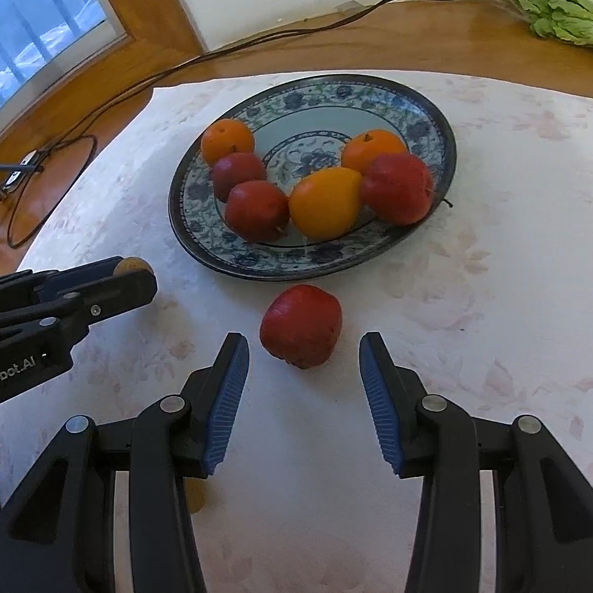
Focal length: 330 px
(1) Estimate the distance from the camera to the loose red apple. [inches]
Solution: about 4.7 inches
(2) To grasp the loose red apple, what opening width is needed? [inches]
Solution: about 1.2 inches
